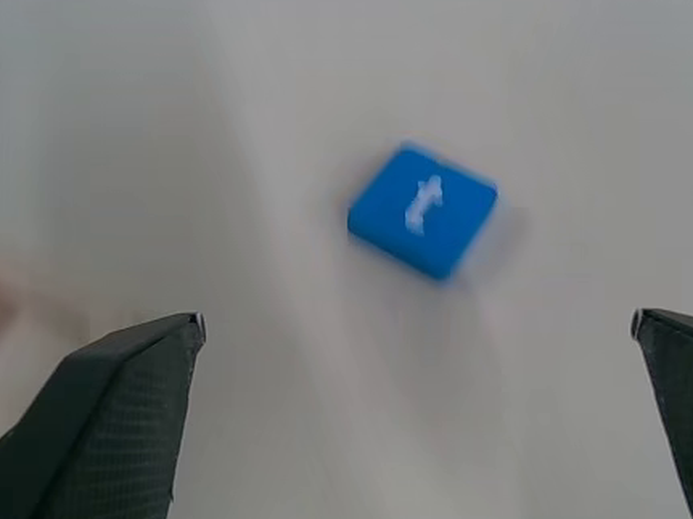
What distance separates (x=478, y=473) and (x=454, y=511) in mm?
11

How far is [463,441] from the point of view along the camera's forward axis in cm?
15.8

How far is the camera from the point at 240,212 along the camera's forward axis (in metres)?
0.200

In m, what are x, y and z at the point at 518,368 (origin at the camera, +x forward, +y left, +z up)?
(0.169, -0.047, -0.030)

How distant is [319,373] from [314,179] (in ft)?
0.223

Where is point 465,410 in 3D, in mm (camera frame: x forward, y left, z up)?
(163, -31, -40)

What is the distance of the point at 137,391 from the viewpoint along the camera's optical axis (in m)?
0.077

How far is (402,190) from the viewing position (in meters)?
0.197

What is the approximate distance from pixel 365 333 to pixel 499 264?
4.6cm

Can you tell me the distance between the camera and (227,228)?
0.646 feet

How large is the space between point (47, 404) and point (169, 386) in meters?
0.022

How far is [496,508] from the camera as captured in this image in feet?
0.486

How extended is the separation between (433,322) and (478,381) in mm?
22

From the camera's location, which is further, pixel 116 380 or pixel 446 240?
pixel 446 240

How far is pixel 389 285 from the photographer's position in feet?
0.613

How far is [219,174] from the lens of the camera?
0.209m

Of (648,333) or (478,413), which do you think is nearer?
(648,333)

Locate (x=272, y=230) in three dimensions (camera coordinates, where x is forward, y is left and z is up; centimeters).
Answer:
(19.7, 2.2, 0.9)

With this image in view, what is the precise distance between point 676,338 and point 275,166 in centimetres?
14.7

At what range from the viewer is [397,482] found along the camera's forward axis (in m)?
0.153

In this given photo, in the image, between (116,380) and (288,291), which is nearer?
(116,380)
